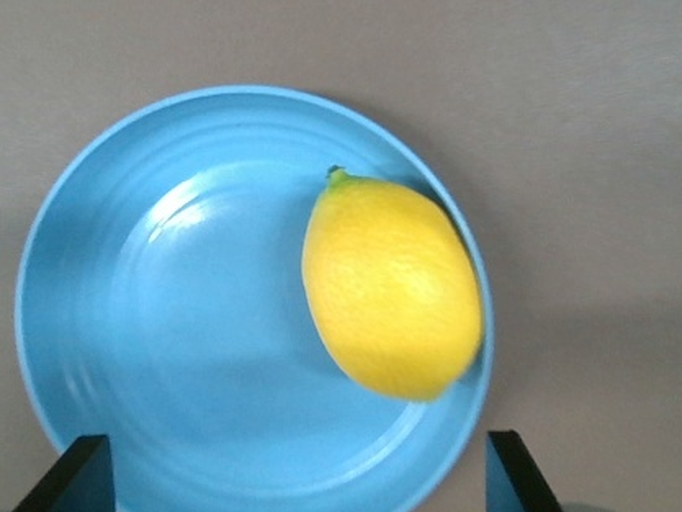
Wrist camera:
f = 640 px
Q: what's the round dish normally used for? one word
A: Eating
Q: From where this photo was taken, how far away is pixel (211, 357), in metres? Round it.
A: 0.27
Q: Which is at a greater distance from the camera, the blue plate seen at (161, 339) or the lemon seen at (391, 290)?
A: blue plate
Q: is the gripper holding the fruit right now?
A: No, it's resting in the dish.
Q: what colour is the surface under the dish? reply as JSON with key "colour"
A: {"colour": "grey-brown"}
